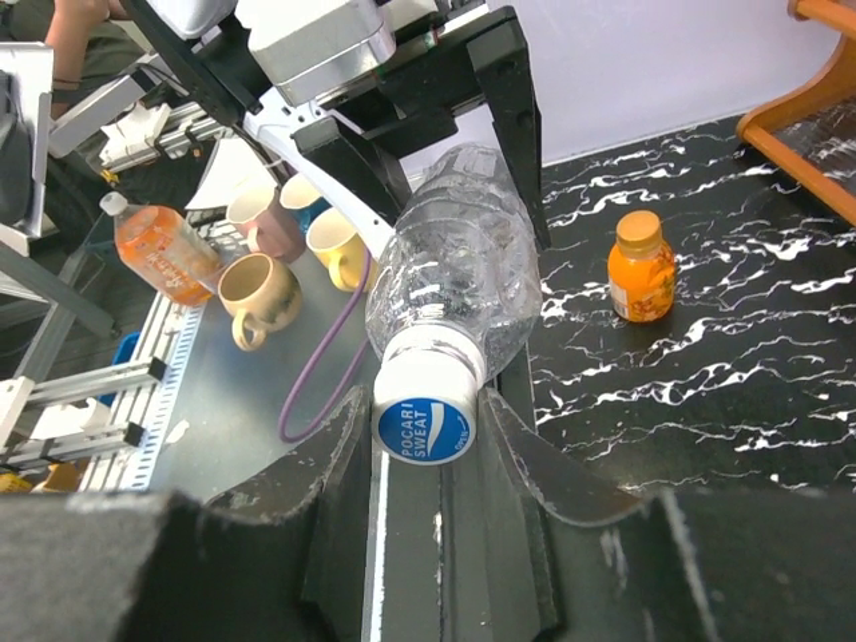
Operator: Identify which of the cap at pixel x=637, y=233 and the bottle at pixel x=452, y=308 is farther from the gripper's fingertips. Answer in JSON.
Robot: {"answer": "cap"}
Operator: For a robot that picked up the blue label, which way would it carry it to reach the cap at pixel x=637, y=233, left or right in the frame? Answer in JSON.
Robot: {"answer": "right"}
Operator: If you start at the blue label and move toward the cap at pixel x=637, y=233 in the picture, do you go down or up? Answer in JSON.
Robot: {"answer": "up"}
Operator: Seen from the camera, does the cap at pixel x=637, y=233 appear farther or closer than the blue label? Answer in JSON.
Robot: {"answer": "farther"}
